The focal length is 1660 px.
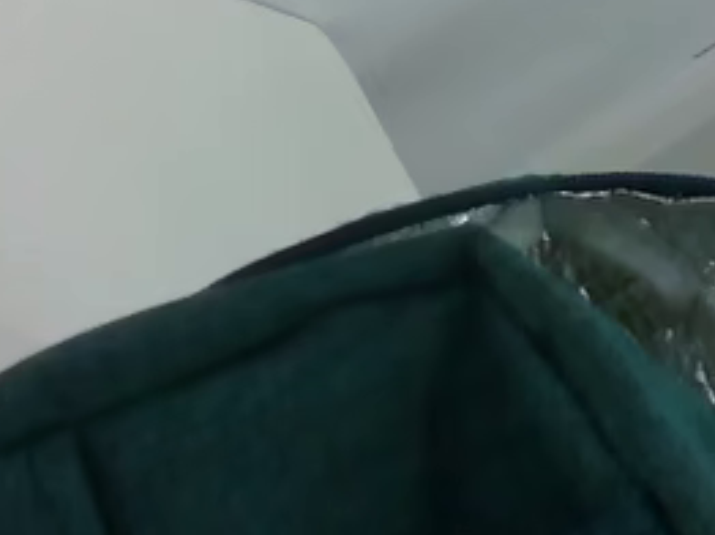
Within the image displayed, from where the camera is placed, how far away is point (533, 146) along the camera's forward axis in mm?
1248

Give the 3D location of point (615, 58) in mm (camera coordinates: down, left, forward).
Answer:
(-142, -175, 1124)

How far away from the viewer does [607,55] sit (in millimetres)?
1106

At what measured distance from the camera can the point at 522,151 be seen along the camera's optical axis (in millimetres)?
1252

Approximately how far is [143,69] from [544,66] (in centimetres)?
48.5

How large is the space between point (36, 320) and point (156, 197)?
0.117 metres

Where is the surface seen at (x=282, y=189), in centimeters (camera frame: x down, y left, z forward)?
(-3.2, 3.1, 68.7)

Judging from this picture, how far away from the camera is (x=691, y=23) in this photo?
3.710 feet

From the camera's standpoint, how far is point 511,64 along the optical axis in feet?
3.372

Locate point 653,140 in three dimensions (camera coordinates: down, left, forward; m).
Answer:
(-0.111, -0.257, 1.434)

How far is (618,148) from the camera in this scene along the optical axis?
140.3cm

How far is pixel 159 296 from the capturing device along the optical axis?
0.547 metres

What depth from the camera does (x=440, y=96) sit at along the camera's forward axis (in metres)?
1.022

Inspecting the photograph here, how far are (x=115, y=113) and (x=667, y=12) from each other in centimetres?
57.5

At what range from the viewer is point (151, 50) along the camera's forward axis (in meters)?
0.643
